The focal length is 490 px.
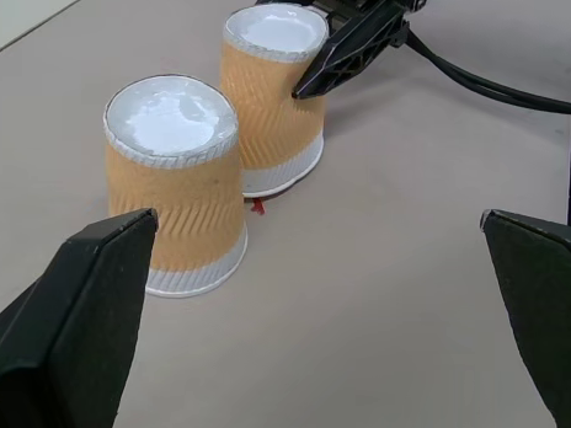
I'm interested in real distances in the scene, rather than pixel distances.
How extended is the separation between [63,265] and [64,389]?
0.061 ft

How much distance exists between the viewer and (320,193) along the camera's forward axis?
28.9cm

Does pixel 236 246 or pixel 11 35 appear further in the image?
pixel 11 35

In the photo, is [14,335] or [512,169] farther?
[512,169]

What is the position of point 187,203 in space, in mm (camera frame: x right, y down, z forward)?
(-40, -4, 200)

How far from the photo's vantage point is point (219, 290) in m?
0.24

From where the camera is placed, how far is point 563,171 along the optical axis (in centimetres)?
32.4

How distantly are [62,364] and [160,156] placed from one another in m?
0.13

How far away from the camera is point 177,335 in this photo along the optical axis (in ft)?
0.74

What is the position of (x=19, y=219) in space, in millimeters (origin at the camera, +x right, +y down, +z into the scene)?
(-141, 3, 254)

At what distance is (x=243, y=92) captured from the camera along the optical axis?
24.2 cm

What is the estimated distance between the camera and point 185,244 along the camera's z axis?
21.5cm

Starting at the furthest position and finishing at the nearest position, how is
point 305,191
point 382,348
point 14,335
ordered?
point 305,191 → point 382,348 → point 14,335

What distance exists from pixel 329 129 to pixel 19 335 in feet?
0.92

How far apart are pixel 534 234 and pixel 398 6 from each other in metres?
0.21

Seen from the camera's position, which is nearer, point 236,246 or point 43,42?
point 236,246

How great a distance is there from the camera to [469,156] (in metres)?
0.32

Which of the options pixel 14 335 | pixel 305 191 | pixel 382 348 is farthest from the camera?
pixel 305 191

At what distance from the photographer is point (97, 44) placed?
35.1 cm

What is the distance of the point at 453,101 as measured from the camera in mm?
358

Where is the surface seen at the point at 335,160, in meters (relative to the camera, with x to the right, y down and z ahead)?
(0.031, -0.034, 0.307)

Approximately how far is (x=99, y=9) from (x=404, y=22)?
24.7 centimetres
